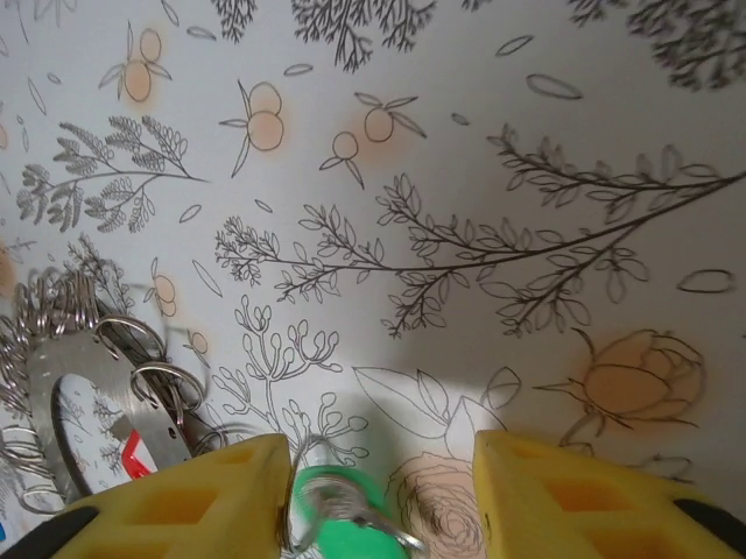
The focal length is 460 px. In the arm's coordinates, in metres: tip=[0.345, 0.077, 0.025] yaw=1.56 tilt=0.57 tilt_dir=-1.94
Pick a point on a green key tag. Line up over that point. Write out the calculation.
Green key tag: at (343, 540)
Going straight down, the gripper lands at: (413, 419)
Error right in the picture ≈ -0.021 m
Error up in the picture ≈ -0.042 m
Picture right, in the arm's axes = (cos(yaw), sin(yaw)) = (cos(1.56), sin(1.56)) = (0.011, 1.000)
Picture up, in the arm's axes = (-sin(yaw), cos(yaw)) = (-1.000, 0.011)
Move = error right × picture right + error up × picture up = -0.021 × (0.011, 1.000) + (-0.042) × (-1.000, 0.011) = (0.042, -0.021) m
Target = tip + move = (0.345, 0.077) + (0.042, -0.021) = (0.387, 0.056) m
Length of the move = √(0.042² + (-0.021)²) = 0.047 m
Lined up to begin with (within 0.02 m)? 0.047 ≥ 0.02, so no
